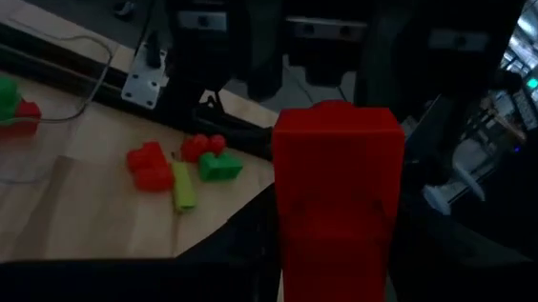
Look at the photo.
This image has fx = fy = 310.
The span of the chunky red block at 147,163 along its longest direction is 6 cm.
